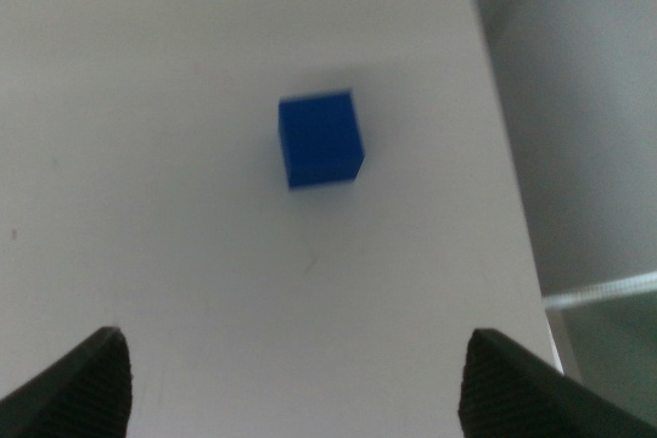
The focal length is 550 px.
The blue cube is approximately 5.1 centimeters in width.
